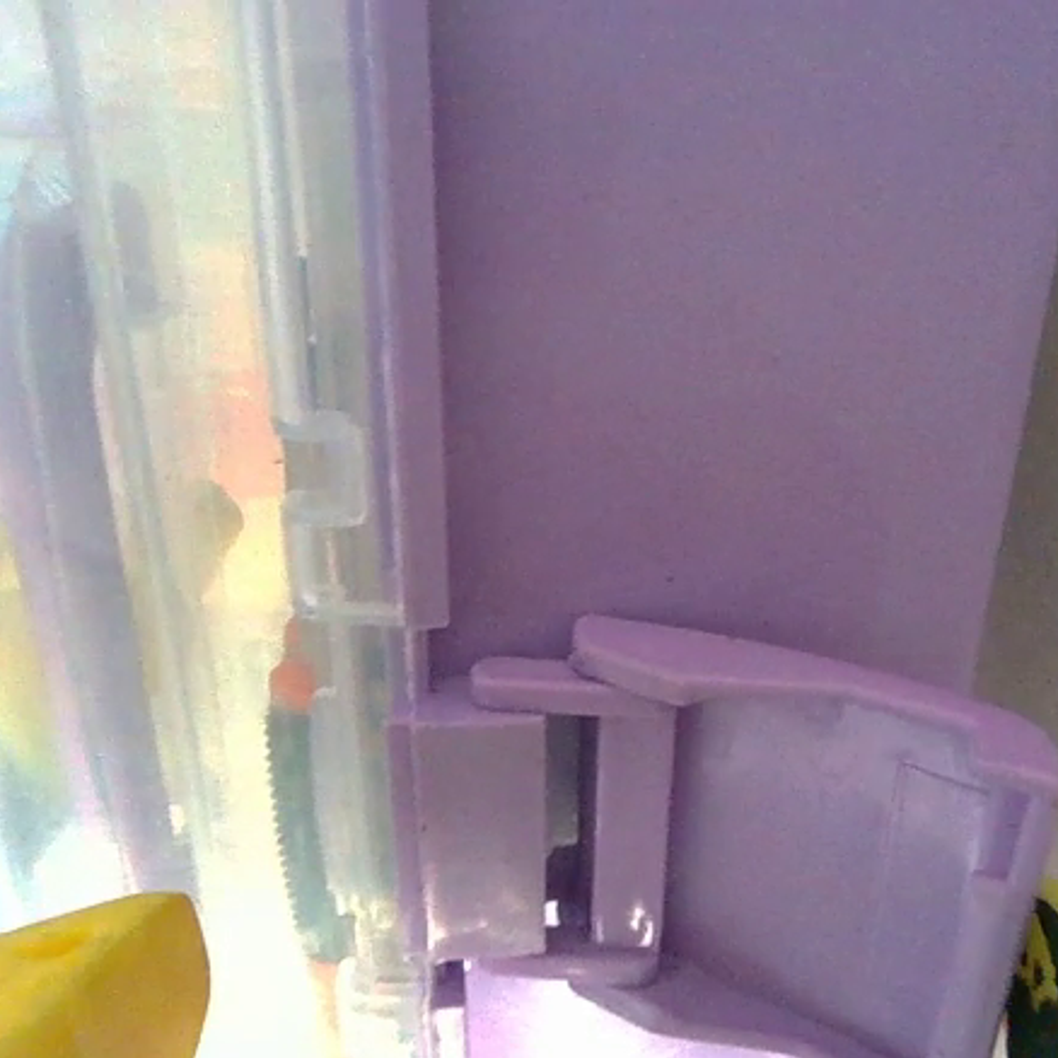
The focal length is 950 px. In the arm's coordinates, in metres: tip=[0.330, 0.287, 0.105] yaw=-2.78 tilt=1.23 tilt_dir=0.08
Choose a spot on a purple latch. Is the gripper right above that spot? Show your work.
Purple latch: pixel (781, 822)
Where the gripper would land: (590, 940)
Offset right in the picture ≈ 0.012 m
Offset up in the picture ≈ 0.016 m
Picture right, in the arm's axes = (cos(yaw), sin(yaw)) = (cos(-2.78), sin(-2.78)) = (-0.935, -0.354)
Picture up, in the arm's axes = (-sin(yaw), cos(yaw)) = (0.354, -0.935)
Move = offset right · picture right + offset up · picture up = 0.012 · (-0.935, -0.354) + 0.016 · (0.354, -0.935) = (-0.006, -0.019) m
New position = tip + move = (0.330, 0.287) + (-0.006, -0.019) = (0.324, 0.268) m
Length of the move = √((-0.006)² + (-0.019)²) = 0.01992 m
Lined up (within 0.02 m)? 0.01992 < 0.02, so yes
